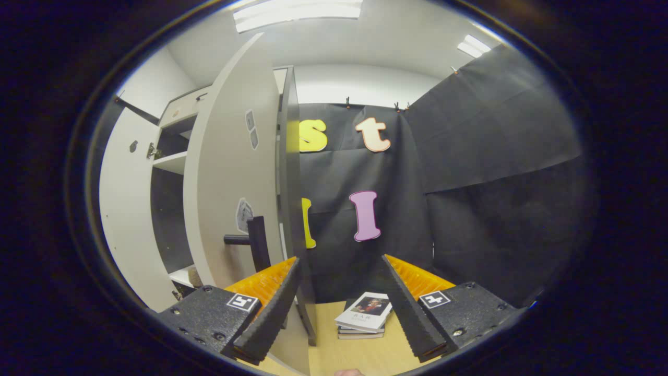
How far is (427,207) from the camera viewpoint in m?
0.907

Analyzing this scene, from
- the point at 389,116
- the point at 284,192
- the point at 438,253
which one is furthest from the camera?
the point at 389,116

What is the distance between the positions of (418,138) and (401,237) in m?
0.718

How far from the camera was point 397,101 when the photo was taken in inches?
41.34

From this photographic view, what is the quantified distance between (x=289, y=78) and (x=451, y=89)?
86.0cm

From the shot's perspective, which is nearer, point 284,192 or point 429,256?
point 284,192

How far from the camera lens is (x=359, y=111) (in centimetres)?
101.9

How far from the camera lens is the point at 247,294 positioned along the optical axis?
7.7 cm

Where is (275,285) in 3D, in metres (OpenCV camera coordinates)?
(-0.042, 0.076, 0.096)

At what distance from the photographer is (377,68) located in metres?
1.067

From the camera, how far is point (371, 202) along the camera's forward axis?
90.5cm

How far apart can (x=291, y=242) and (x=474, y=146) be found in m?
0.897

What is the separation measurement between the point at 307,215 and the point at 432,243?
0.801 m

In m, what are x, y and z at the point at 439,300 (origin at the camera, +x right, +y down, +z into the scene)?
(0.058, 0.069, 0.060)

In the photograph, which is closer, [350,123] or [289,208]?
[289,208]

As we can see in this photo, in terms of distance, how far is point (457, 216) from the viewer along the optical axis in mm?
729

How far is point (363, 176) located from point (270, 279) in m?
0.866

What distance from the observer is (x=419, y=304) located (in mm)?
66

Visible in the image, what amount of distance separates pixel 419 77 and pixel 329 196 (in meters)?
1.549

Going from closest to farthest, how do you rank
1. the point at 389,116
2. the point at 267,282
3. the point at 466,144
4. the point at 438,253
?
the point at 267,282 < the point at 466,144 < the point at 438,253 < the point at 389,116

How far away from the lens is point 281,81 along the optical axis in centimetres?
36.7

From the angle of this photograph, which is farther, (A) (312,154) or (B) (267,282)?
(A) (312,154)

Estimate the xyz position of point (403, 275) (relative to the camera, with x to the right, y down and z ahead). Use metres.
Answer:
(0.054, 0.075, 0.108)
